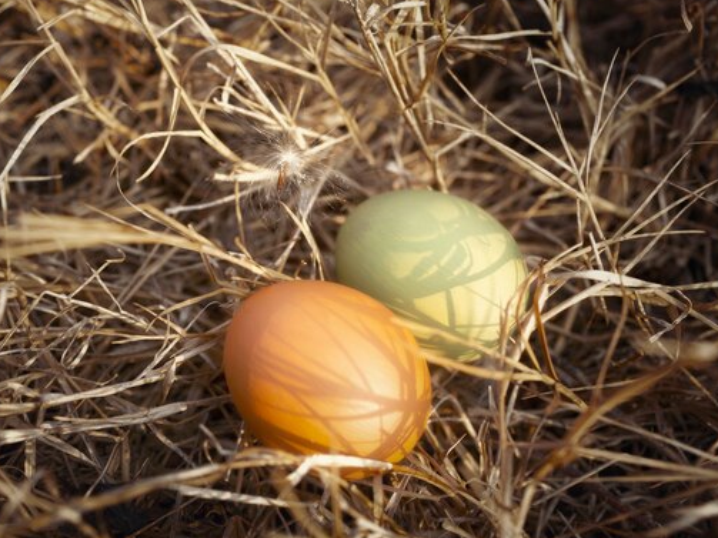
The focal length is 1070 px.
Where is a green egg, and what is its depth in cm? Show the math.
Pixel: (436, 269)
Opposite edges: (350, 213), (516, 318)
Apparent size = sqrt((516 - 350)^2 + (318 - 213)^2) = 196 px
Physical size ≈ 5.0 cm
Depth = focal length * physical size / apparent size = 1070 * 5.0 / 196 = 27.3 cm
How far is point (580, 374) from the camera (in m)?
0.303
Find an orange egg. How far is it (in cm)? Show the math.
Pixel: (326, 373)
Opposite edges: (230, 324), (426, 423)
Apparent size = sqrt((426 - 230)^2 + (423 - 324)^2) = 220 px
Physical size ≈ 5.2 cm
Depth = focal length * physical size / apparent size = 1070 * 5.2 / 220 = 25.3 cm
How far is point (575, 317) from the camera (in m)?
0.324
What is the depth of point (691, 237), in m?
0.328
